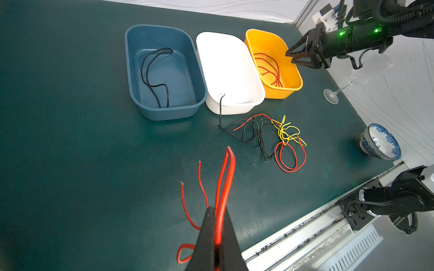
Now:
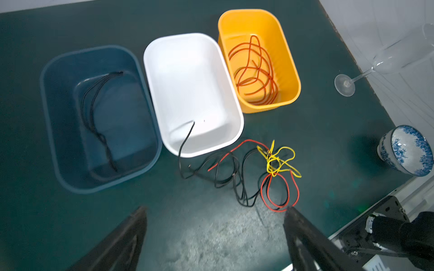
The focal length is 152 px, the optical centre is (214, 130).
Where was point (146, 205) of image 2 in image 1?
[183, 145]
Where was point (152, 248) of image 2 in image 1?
[186, 180]
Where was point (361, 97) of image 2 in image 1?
[343, 107]
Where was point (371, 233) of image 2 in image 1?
[363, 199]
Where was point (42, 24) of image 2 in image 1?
[116, 11]
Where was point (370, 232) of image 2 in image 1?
[363, 200]
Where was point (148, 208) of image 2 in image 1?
[184, 148]
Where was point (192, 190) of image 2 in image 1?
[221, 142]
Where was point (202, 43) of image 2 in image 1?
[236, 42]
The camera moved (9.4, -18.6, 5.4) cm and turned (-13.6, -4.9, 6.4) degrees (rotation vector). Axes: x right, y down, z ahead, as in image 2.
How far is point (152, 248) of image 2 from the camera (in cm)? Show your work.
Same point in image 1: (186, 180)
Lens distortion: small, but non-square pixels can throw off triangulation
Depth ≈ 28.9 cm
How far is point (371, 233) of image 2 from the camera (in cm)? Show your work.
Same point in image 1: (363, 199)
Lens distortion: small, but non-square pixels can throw off triangulation
Depth ≈ 33.7 cm
